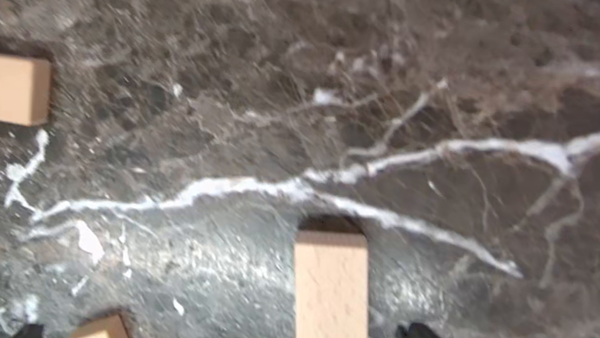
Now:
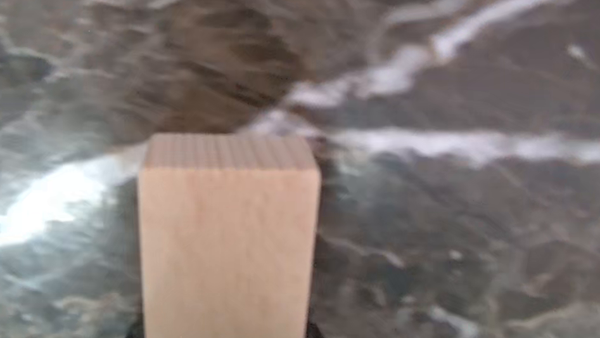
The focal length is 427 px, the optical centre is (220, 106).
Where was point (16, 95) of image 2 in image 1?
[197, 145]
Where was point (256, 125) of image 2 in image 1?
[288, 182]
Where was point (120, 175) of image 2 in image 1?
[228, 189]
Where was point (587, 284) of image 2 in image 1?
[443, 310]
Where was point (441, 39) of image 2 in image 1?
[371, 165]
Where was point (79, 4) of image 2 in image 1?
[230, 118]
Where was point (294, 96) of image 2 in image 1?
[306, 173]
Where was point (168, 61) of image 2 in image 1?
[258, 147]
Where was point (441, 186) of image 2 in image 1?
[368, 232]
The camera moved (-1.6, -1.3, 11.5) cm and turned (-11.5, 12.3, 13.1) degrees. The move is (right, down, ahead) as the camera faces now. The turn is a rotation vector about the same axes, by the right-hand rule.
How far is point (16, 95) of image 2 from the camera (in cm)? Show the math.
Match in image 1: (197, 145)
Lens distortion: small
Corrected for the turn = (197, 145) rotated by (11.5, -12.3, -13.1) degrees = (103, 74)
Disparity in x = 103 - 16 = 87 px
Pixels from centre = 103 - 220 = -117 px
Depth = (focal length × move right - pixels from centre × move ahead) / disparity = (427 × (-1.6) - (-117) × 11.5) / 87 = (-683.2 - (-1345.5)) / 87 = 662.3 / 87 = 7.6 cm
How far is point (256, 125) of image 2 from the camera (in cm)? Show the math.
Match in image 1: (288, 182)
Lens distortion: small
Corrected for the turn = (288, 182) rotated by (11.5, -12.3, -13.1) degrees = (201, 89)
Disparity in x = 201 - 256 = -55 px
Pixels from centre = 201 - 220 = -19 px
Depth = (focal length × move right - pixels from centre × move ahead) / disparity = (427 × (-1.6) - (-19) × 11.5) / (-55) = (-683.2 - (-218.5)) / (-55) = -464.7 / (-55) = 8.4 cm
